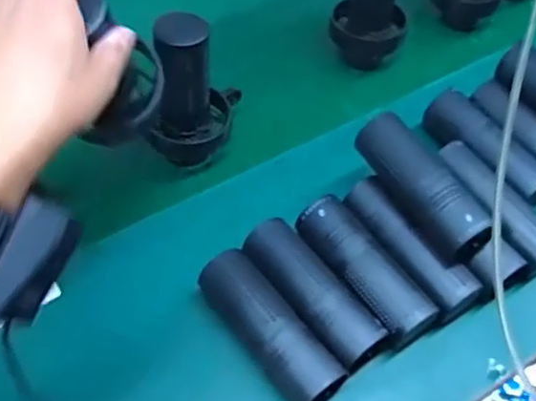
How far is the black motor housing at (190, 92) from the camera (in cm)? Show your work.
Opposite edges: (194, 14), (188, 168)
True span ≈ 16.4 cm
Span in the image = √((194 - 188)² + (168 - 14)²) = 154 px
Focal length ≈ 590 px
Distance from the camera = focal length × true span / span in the image = 590 × 16.4 / 154 = 62.8 cm
